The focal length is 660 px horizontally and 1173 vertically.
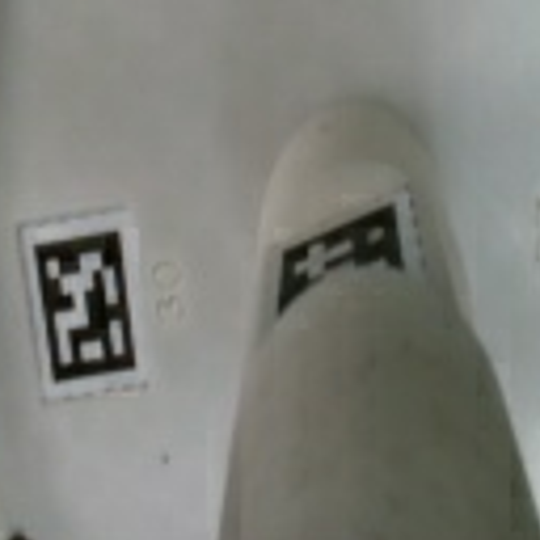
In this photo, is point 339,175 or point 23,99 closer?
point 339,175

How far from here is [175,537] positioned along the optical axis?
17.0 cm

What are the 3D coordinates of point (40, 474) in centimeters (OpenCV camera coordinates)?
(-5.7, 2.9, 16.8)

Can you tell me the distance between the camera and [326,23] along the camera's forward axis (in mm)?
141

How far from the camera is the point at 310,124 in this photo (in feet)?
0.474

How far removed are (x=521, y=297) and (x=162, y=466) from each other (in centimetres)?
8.8

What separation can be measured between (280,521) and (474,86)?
0.091 metres

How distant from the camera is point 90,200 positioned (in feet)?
0.500

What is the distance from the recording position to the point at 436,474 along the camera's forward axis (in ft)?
0.222

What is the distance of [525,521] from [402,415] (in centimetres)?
1.4

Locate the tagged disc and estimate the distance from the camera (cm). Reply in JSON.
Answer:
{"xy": [99, 86], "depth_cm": 14.7}

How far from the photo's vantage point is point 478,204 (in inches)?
5.78

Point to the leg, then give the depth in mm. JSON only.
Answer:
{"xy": [364, 466], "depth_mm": 68}

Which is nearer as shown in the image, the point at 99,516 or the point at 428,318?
the point at 428,318

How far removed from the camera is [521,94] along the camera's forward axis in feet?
0.463

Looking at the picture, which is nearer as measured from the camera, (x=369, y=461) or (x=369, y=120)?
(x=369, y=461)

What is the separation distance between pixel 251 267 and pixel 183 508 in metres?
0.041

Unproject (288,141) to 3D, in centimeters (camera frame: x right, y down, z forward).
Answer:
(0.4, -1.6, 14.6)

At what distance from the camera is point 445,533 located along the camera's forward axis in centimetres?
6.2
